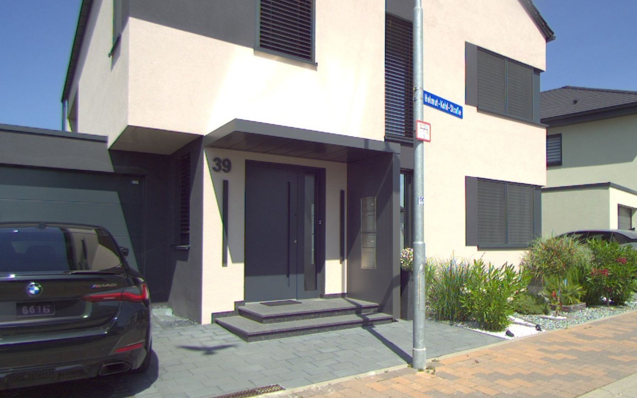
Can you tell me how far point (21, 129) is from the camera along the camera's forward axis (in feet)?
24.7

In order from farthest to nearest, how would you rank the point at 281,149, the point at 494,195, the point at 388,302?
the point at 494,195, the point at 281,149, the point at 388,302

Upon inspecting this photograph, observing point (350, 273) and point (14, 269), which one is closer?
point (14, 269)

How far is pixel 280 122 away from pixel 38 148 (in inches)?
150

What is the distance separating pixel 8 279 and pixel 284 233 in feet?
15.4

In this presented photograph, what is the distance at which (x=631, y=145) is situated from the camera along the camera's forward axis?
16538mm

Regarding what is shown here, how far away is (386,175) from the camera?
7.26m

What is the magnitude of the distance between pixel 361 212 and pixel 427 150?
217cm

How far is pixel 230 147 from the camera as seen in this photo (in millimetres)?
7136

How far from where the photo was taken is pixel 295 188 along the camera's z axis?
7.86 m

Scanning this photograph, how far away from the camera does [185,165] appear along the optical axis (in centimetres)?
827

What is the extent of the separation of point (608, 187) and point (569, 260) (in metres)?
6.50

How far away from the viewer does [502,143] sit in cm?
1069

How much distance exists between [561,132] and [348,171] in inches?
557

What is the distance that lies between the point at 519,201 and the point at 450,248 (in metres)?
2.85

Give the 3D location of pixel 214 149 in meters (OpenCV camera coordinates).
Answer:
(-1.55, -0.70, 7.02)

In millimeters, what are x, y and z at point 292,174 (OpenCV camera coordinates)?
(-432, -398, 7877)

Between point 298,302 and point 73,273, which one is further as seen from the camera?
point 298,302

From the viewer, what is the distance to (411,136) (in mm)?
4883

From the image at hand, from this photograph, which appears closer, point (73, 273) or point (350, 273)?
point (73, 273)

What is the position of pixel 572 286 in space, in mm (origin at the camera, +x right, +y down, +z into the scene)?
(4971, 1630, 8570)

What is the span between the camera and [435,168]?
31.1 ft

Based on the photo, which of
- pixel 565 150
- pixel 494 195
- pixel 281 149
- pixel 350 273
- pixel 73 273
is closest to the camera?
pixel 73 273
